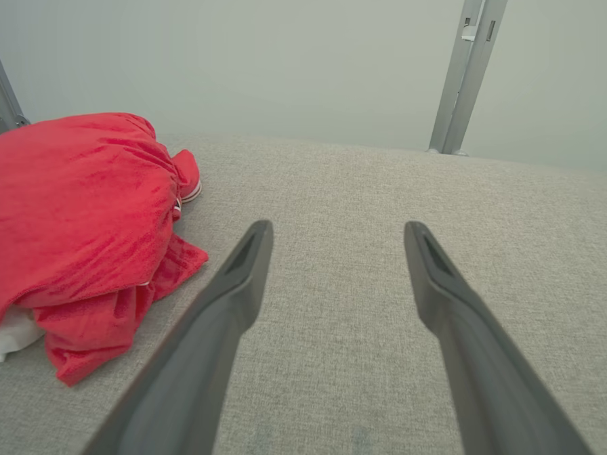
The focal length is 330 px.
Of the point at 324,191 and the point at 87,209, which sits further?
the point at 324,191

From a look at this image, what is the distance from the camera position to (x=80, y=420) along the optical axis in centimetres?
17.6

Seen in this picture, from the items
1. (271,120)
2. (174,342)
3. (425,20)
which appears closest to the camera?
(174,342)

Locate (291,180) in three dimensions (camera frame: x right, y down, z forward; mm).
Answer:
(-12, -50, 346)

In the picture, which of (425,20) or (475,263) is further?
(425,20)

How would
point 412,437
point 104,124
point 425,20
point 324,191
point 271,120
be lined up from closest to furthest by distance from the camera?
point 412,437 → point 104,124 → point 324,191 → point 425,20 → point 271,120

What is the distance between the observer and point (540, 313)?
0.702 ft

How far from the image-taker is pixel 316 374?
0.190 meters

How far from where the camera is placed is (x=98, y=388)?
18.7 cm

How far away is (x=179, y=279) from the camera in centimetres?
23.1

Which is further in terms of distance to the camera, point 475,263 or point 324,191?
point 324,191

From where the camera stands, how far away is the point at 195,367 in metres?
0.065

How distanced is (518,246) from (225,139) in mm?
365

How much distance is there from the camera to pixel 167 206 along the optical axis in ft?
0.683

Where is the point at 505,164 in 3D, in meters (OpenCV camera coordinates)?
(0.266, -0.082, 0.411)

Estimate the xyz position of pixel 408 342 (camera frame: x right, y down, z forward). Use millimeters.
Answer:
(65, 71, 202)

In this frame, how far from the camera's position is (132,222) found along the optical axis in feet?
0.611

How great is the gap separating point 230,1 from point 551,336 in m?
0.704

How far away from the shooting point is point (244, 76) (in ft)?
2.259

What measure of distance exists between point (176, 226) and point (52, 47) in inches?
28.26

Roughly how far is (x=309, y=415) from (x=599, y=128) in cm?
83.5

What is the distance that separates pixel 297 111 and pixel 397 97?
8.46 inches
